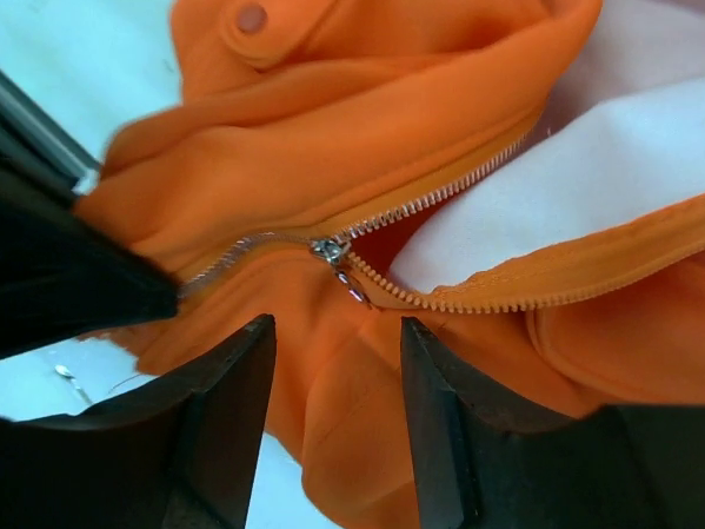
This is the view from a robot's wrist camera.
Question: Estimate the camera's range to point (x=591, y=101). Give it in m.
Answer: roughly 0.201 m

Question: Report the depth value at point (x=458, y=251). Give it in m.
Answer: roughly 0.155 m

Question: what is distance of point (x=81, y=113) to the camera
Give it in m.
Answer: roughly 0.324 m

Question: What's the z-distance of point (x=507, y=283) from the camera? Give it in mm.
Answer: roughly 146 mm

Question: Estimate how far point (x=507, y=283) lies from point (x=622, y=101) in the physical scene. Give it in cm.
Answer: roughly 7.2 cm

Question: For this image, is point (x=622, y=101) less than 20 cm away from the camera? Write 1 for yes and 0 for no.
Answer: 1

